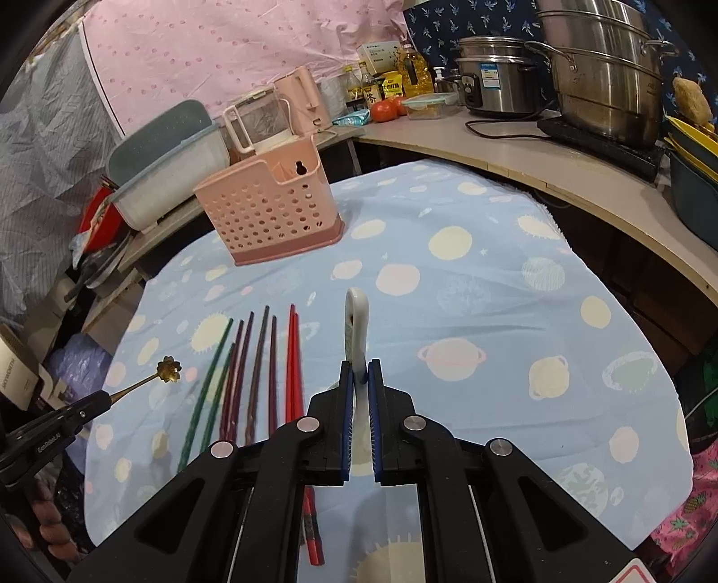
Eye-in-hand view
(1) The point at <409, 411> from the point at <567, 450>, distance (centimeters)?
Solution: Straight line: 15.0 centimeters.
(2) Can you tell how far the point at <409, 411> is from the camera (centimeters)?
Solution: Close to 8.2 centimeters.
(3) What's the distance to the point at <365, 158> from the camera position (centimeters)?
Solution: Estimated at 82.4 centimeters.
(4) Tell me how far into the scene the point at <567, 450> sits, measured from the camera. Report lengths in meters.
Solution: Somewhere near 0.129 meters.
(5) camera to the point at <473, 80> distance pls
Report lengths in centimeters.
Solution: 53.2 centimeters, roughly.
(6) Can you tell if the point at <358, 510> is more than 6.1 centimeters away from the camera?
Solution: yes
